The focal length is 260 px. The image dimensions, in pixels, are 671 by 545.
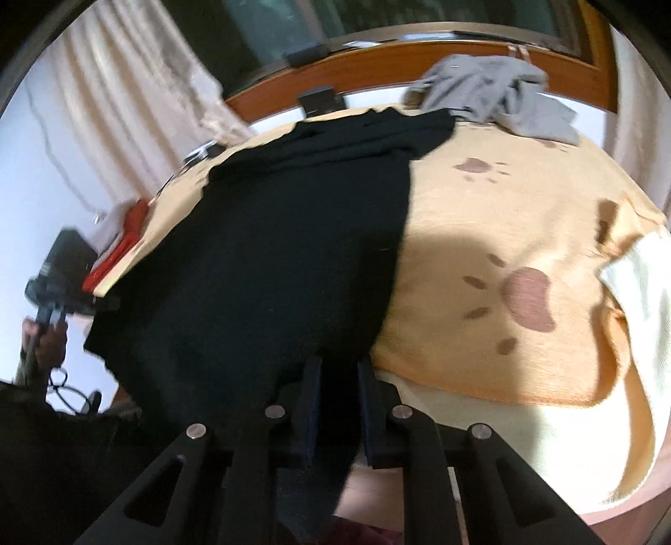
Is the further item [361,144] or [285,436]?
[361,144]

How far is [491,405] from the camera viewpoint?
9.3 centimetres

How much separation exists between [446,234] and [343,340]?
10.8 cm

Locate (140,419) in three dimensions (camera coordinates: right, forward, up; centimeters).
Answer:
(-12.9, 11.5, -8.1)

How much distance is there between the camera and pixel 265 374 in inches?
4.78

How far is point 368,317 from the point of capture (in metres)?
0.13

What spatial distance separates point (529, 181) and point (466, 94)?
243 mm

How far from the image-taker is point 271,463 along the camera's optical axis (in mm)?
53

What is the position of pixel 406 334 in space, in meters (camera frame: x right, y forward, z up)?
(0.034, 0.129, -0.021)

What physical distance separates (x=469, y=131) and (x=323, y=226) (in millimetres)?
289

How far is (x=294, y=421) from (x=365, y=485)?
55 millimetres

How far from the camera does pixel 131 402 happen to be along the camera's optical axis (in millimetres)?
123

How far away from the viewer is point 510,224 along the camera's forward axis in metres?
0.16

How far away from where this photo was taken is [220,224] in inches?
10.09

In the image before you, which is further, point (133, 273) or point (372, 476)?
point (133, 273)

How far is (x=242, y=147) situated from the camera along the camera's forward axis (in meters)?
0.60

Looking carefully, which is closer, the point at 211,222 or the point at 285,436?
the point at 285,436
